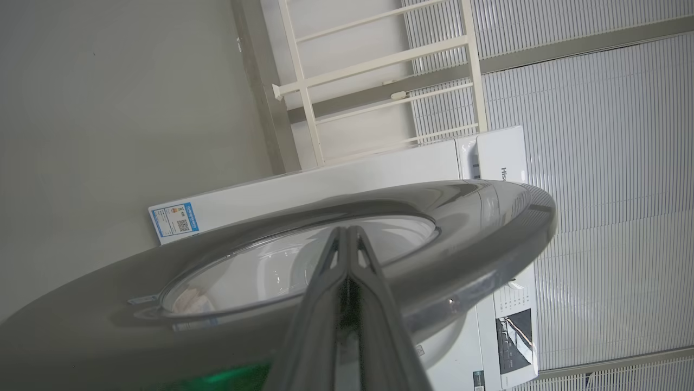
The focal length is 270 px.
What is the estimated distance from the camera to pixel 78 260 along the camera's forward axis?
1.537 feet

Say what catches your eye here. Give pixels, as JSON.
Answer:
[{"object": "cream railing", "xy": [379, 86]}]

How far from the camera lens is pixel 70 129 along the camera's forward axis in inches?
18.47

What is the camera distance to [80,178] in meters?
0.484

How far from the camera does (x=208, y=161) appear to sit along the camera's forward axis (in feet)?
2.687

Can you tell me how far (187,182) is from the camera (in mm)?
751

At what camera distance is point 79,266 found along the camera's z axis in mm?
468
